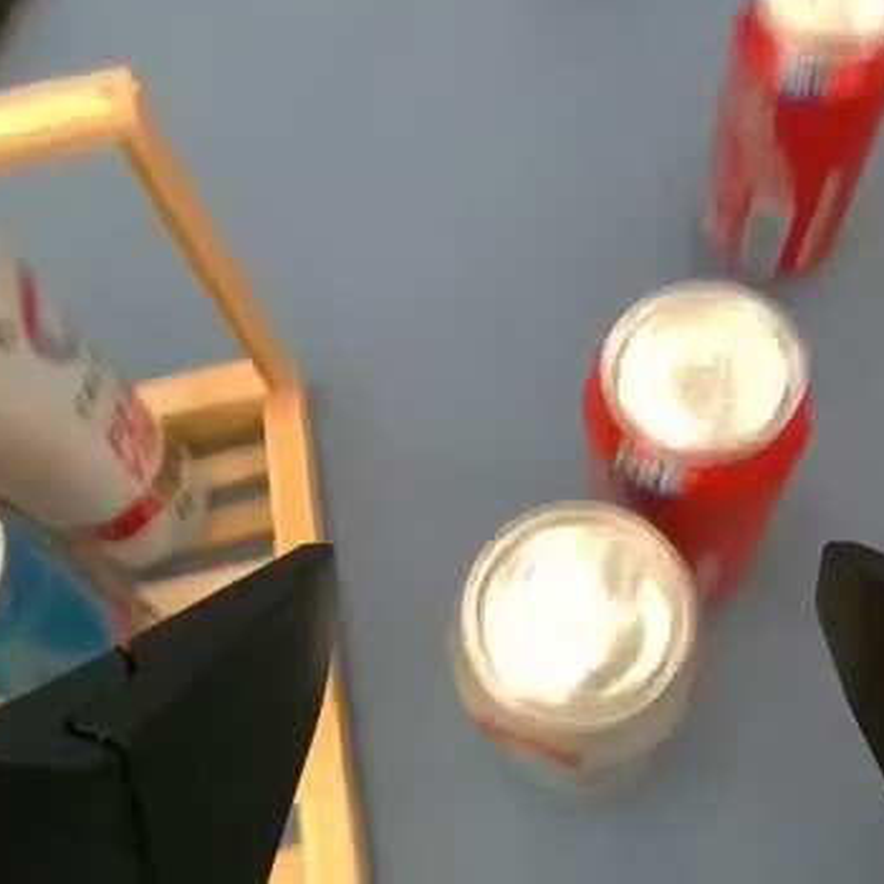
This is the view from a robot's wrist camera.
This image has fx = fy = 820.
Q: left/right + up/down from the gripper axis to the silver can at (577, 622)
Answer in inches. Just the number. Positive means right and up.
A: +0.3, -2.4
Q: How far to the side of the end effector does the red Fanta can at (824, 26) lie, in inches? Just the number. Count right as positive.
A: +4.2
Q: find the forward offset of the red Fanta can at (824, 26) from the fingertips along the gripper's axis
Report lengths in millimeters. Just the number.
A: 231
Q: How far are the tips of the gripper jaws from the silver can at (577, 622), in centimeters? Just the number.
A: 10.7
